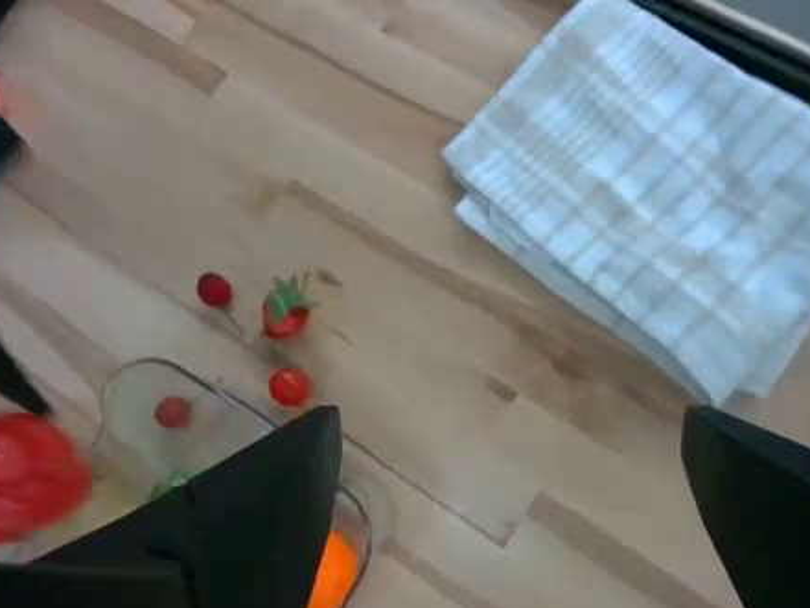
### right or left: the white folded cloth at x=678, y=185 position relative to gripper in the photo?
Right

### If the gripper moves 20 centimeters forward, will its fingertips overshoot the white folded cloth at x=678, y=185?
No

